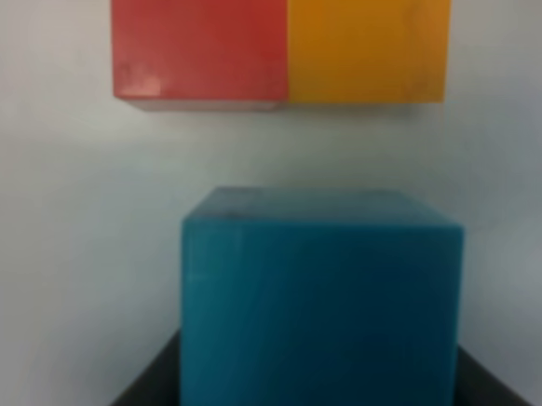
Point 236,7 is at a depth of 13.7 centimetres.
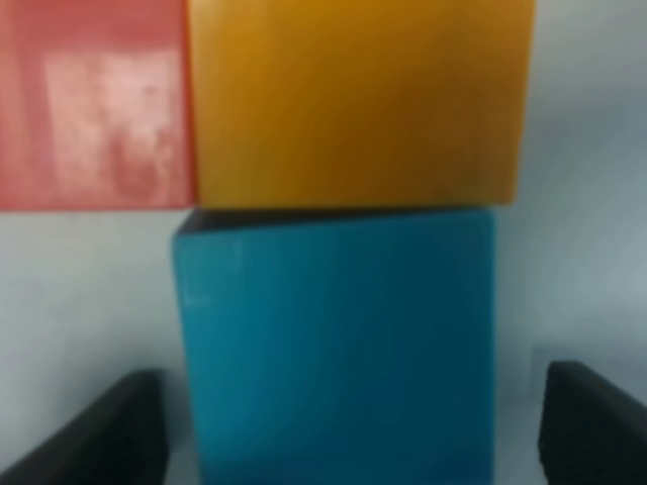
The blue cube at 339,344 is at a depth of 9.2 centimetres.
